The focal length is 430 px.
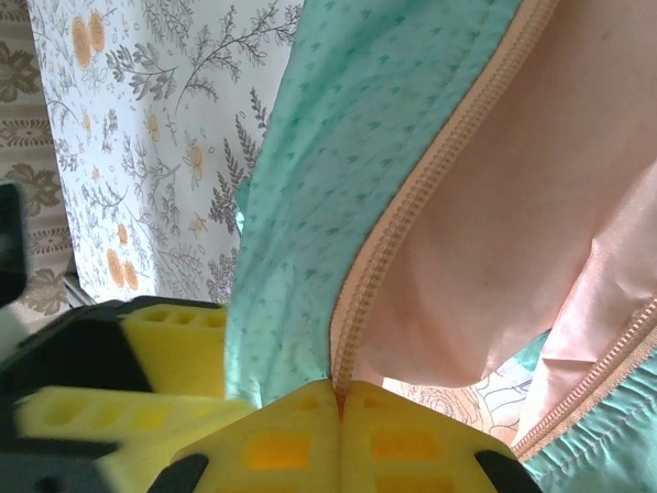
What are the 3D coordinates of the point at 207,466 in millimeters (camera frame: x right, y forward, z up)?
(-17, 62, -32)

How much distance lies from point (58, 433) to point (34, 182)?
1.800 ft

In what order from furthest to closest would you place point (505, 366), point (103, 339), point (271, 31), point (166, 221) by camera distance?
point (166, 221)
point (271, 31)
point (103, 339)
point (505, 366)

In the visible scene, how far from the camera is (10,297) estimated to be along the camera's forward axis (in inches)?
5.85

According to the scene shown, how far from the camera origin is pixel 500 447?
0.213 ft

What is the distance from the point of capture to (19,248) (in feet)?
0.49

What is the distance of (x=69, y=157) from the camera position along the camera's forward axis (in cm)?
44.9

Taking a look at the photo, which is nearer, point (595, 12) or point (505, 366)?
point (595, 12)

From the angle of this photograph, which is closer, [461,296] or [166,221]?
[461,296]

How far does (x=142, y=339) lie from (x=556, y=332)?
144mm

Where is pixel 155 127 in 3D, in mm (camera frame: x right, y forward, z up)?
(-117, 290, 81)

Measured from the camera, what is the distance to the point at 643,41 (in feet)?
0.31

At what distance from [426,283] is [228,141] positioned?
5.69 inches

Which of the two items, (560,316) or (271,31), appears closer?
(560,316)

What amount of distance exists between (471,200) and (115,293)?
1.348 feet

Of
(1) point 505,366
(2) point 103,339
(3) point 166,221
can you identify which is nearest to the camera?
(1) point 505,366

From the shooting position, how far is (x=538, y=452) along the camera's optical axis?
126 millimetres

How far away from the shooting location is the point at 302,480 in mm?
59

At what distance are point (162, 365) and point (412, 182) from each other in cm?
12.7

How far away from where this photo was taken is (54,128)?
464 millimetres

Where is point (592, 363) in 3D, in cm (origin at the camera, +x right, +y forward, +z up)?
(7.0, 11.2, -3.1)

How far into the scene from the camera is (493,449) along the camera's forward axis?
6.4cm

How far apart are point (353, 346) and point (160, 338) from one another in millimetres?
104
